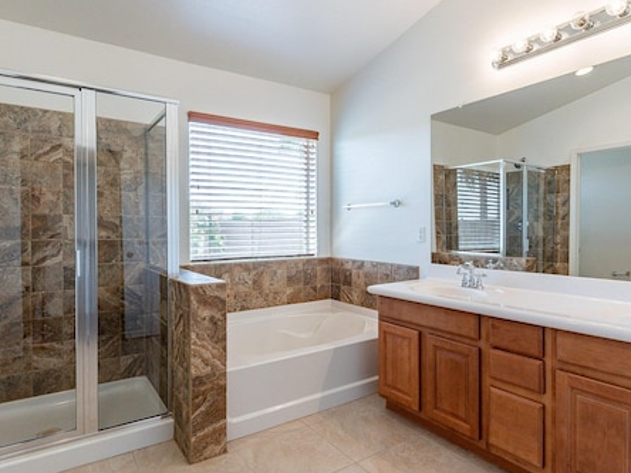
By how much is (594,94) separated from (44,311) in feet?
11.2

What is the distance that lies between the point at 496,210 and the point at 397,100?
1197mm

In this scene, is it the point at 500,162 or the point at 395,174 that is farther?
the point at 395,174

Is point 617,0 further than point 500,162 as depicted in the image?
No

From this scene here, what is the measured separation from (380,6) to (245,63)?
1.11 meters

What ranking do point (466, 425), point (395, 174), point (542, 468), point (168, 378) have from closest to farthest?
point (542, 468)
point (466, 425)
point (168, 378)
point (395, 174)

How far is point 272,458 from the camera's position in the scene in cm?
199

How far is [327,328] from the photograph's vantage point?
10.8 feet

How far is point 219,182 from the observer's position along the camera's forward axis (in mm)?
3110

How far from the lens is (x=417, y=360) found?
2.16m

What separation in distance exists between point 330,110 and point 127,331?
8.38ft

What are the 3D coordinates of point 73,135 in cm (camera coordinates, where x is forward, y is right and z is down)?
(223, -139, -58)

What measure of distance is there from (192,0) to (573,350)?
2724 mm

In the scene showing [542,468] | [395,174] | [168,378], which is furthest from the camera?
[395,174]

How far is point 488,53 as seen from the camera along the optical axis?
2.32 meters

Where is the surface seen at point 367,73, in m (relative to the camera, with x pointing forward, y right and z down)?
(3.19, 0.44, -1.38)

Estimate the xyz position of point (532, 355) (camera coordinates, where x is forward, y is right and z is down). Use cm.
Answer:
(163, 94, 52)

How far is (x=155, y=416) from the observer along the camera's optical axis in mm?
2220

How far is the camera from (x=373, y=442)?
212 centimetres

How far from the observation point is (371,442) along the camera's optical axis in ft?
6.94

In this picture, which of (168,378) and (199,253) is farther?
(199,253)

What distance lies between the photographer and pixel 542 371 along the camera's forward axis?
1.60m

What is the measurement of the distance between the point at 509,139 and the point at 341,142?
1.59 meters
